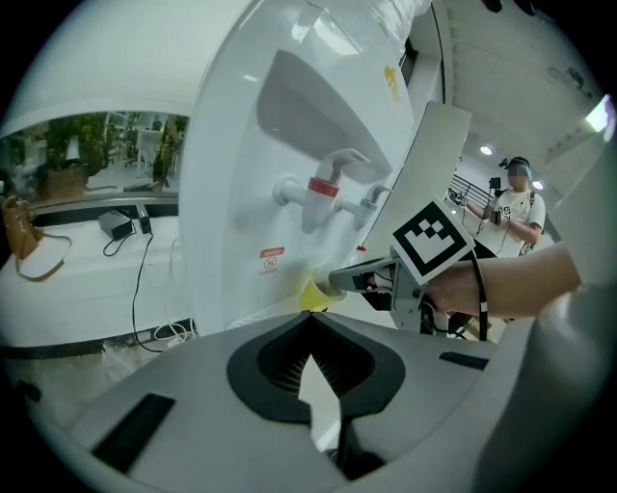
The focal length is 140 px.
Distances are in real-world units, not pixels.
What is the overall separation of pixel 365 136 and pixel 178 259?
50.3 centimetres

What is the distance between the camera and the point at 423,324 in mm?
136

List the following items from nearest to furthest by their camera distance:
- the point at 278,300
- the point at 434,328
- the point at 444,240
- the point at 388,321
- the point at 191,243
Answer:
1. the point at 191,243
2. the point at 444,240
3. the point at 434,328
4. the point at 278,300
5. the point at 388,321

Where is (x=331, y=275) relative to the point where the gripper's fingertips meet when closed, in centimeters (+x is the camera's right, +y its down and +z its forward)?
(2.6, -0.4, 12.0)

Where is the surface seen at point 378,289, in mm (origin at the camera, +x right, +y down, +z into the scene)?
(86, 56, 170)

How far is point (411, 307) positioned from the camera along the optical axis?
13.0 centimetres

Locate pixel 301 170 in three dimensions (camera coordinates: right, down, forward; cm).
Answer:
(-0.8, -7.4, 13.5)

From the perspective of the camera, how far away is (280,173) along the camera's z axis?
0.120 metres

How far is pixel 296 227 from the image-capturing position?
0.599ft

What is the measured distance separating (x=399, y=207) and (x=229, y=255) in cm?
139.7

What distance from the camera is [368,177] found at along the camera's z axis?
0.212 meters

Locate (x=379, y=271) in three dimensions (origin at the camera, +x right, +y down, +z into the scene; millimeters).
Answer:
(82, 30, 160)

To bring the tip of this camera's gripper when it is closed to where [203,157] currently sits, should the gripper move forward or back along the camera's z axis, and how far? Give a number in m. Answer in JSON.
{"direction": "back", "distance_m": 0.052}

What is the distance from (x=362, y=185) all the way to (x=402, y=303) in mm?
186

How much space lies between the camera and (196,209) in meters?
0.070

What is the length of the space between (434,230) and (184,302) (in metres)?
0.649

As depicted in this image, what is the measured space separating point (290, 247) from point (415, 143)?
152.9cm

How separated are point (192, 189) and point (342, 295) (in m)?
0.247

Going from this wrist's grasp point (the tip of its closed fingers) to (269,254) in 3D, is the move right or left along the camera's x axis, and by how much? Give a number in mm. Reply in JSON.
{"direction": "left", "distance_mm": 57}

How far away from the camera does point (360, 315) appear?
951 mm

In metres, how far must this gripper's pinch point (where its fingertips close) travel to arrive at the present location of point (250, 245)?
0.093

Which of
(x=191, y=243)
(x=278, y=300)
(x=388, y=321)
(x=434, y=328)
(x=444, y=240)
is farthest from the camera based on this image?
(x=388, y=321)

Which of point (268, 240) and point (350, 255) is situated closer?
point (268, 240)

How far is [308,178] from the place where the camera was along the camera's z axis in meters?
0.147

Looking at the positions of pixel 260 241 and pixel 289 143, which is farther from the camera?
pixel 260 241

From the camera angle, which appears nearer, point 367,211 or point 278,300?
point 367,211

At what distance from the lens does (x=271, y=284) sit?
0.208 m
